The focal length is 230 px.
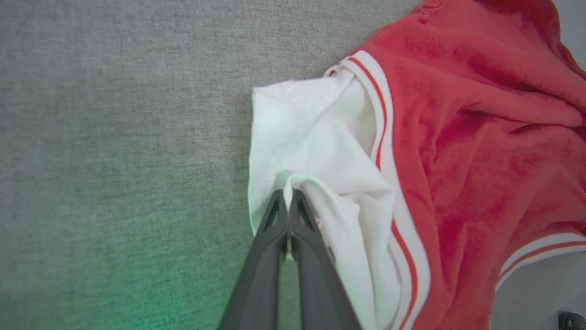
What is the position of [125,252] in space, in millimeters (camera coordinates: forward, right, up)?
(90, -69, -38)

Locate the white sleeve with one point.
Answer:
(316, 151)

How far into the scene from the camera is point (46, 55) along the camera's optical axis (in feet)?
0.32

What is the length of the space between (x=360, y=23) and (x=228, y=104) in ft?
0.34

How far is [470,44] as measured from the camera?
0.15 m

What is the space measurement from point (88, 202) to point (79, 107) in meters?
0.04

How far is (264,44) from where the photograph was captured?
0.404 feet

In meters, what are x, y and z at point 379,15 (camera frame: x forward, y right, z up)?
(0.150, 0.060, 0.099)

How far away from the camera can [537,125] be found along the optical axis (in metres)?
0.16

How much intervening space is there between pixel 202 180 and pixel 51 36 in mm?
101

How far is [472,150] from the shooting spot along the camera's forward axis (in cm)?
14.3

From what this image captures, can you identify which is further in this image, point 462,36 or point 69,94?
point 462,36

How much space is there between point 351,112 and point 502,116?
0.13 metres

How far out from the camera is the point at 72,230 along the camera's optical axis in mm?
87

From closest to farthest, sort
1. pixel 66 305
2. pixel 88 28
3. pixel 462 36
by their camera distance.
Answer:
1. pixel 66 305
2. pixel 88 28
3. pixel 462 36

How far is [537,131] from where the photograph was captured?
15.8cm

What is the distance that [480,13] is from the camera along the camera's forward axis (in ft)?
0.56

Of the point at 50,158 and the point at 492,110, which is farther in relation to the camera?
the point at 492,110
